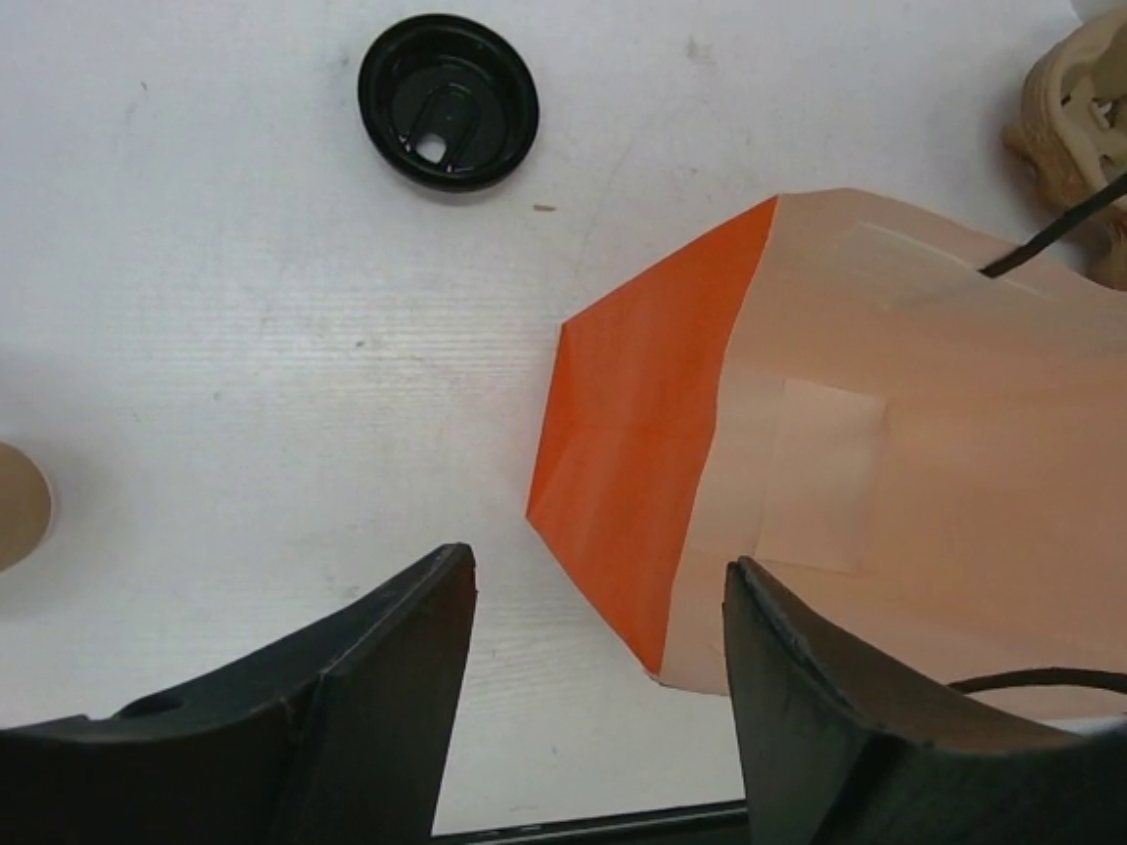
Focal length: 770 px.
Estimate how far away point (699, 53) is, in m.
0.438
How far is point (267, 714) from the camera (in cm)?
6.9
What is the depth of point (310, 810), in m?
0.074
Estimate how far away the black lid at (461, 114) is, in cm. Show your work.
True size ~ 8.9 cm
Opposite edges: (382, 36), (514, 167)
Size in pixels = sqrt((514 - 382)**2 + (167 - 36)**2) = 186 px
Depth = focal length * true size / size in pixels = 770 * 8.9 / 186 = 36.8 cm
